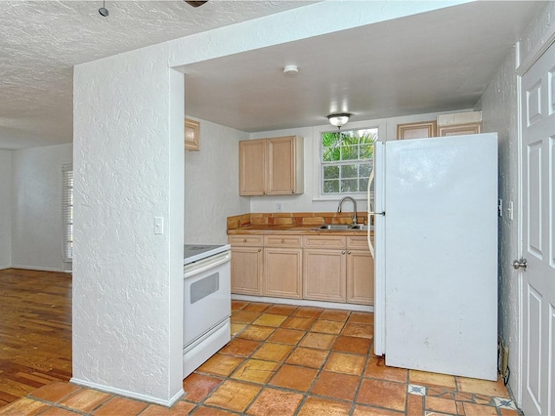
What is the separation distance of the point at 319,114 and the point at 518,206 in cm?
224

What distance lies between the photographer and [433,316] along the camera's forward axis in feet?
7.61

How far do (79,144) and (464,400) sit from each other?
9.80 ft

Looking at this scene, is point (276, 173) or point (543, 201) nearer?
point (543, 201)

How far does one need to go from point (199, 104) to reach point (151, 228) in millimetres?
1504

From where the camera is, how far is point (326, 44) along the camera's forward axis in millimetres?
1882

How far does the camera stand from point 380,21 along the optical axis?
165 cm

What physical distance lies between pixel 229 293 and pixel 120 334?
951mm

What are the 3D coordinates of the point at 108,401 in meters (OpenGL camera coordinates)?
(-1.05, -1.21, -2.16)

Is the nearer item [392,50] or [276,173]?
[392,50]

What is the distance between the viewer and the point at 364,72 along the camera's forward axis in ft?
7.81

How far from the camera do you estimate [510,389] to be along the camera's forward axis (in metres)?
2.07

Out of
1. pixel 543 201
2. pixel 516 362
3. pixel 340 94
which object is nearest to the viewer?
pixel 543 201

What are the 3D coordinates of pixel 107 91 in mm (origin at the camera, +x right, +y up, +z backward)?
(-1125, 776, -2303)

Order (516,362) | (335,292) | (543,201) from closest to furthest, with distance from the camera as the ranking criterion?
(543,201), (516,362), (335,292)

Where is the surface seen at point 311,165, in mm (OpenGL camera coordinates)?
(449, 563, -4500)

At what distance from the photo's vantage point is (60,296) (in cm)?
475

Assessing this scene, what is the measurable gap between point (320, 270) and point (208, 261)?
5.08 feet

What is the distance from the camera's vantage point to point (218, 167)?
4127mm

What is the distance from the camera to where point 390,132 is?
4002 millimetres

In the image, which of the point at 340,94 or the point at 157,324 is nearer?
the point at 157,324

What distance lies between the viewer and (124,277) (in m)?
2.25

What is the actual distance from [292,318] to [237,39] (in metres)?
2.64
